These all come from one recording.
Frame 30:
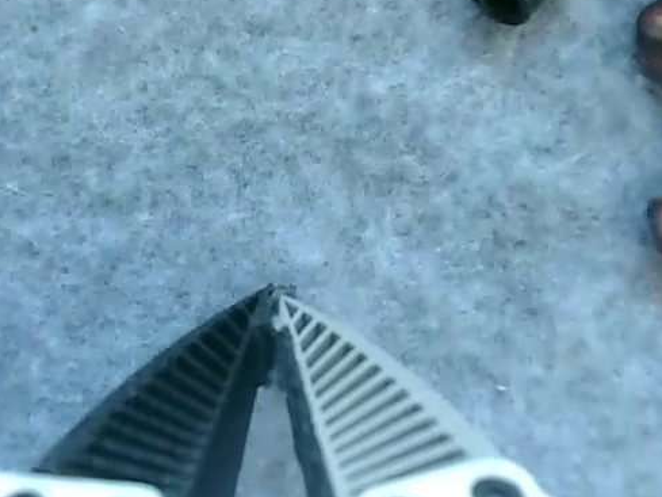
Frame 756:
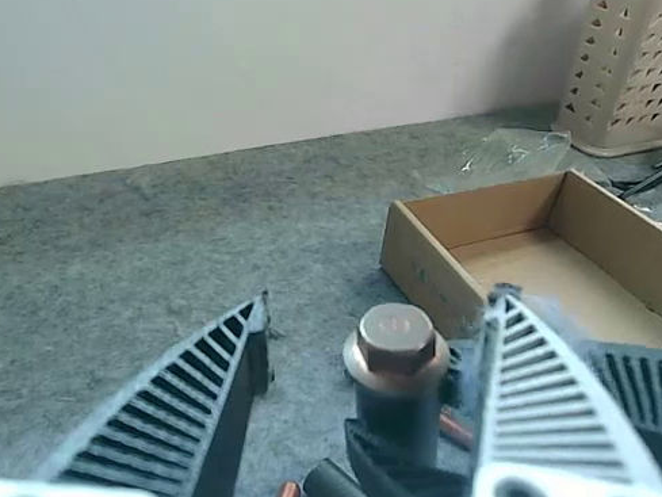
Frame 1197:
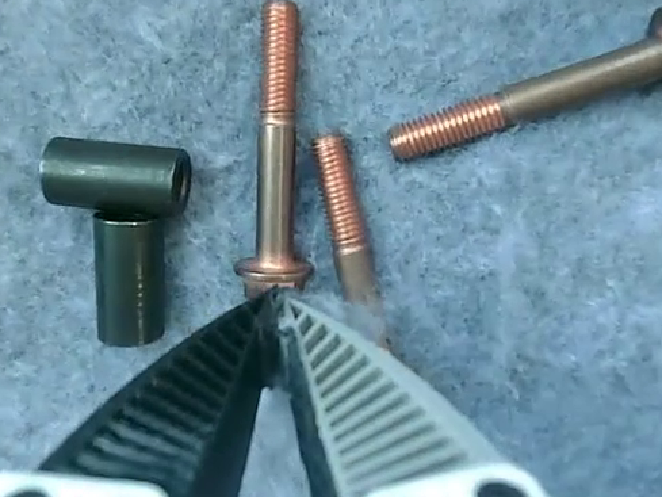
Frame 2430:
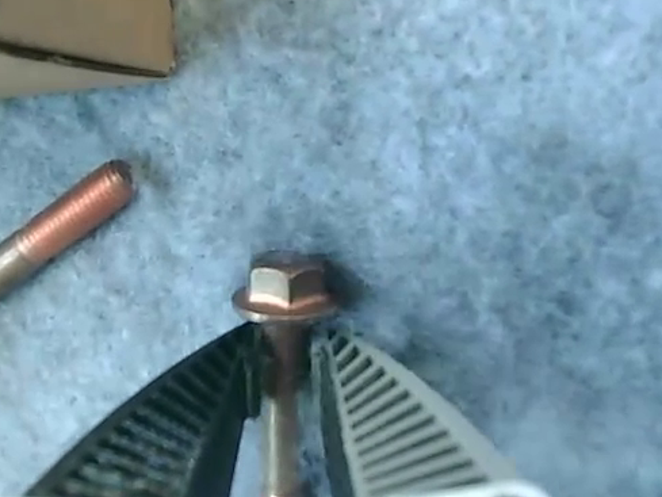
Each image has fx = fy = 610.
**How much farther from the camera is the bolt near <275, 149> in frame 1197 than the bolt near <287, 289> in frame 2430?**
40 mm

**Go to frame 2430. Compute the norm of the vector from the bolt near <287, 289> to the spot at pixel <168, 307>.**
~37 mm

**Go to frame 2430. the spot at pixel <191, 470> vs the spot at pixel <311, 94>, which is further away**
The spot at pixel <311, 94>

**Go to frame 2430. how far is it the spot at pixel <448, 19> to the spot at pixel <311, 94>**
~28 mm

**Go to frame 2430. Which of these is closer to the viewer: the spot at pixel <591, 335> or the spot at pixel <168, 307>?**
The spot at pixel <591, 335>

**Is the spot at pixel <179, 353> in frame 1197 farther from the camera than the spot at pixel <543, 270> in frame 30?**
No

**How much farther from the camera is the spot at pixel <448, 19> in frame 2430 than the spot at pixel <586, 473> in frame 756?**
30 mm

